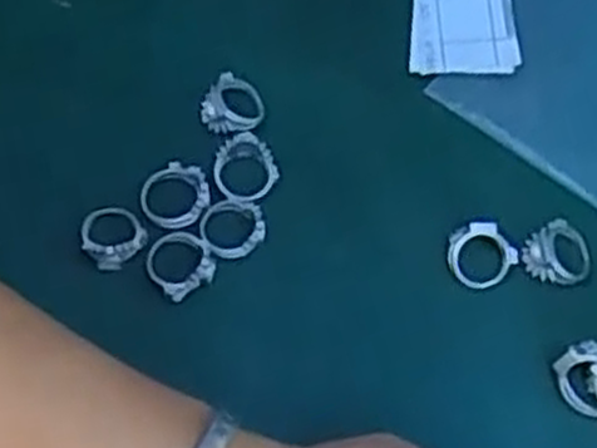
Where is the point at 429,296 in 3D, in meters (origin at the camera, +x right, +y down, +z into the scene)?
(0.043, 0.025, 0.343)

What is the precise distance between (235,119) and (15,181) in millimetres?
81

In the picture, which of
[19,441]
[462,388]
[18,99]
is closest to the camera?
[19,441]

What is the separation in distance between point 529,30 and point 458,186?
7.0cm

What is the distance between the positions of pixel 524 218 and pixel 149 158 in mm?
130

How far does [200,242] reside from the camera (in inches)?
13.30

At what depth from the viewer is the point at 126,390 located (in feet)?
0.844

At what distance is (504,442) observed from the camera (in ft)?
1.066

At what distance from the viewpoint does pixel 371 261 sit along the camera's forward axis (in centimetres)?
34.7

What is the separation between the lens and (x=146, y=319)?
1.100ft

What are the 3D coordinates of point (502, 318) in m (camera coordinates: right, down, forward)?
(0.067, 0.031, 0.342)

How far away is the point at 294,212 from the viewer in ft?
1.151

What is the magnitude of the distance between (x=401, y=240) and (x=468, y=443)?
0.071m

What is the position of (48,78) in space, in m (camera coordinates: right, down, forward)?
(-0.093, -0.054, 0.368)

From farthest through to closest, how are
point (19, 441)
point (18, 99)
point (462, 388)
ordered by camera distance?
point (18, 99) > point (462, 388) > point (19, 441)

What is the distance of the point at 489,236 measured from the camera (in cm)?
34.6

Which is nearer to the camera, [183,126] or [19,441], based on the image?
[19,441]

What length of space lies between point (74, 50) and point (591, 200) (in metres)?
0.193

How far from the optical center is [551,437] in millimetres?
327

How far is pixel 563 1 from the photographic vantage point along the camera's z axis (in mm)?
394

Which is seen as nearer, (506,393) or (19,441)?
(19,441)

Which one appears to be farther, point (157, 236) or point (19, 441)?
point (157, 236)

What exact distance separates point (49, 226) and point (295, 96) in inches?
4.06
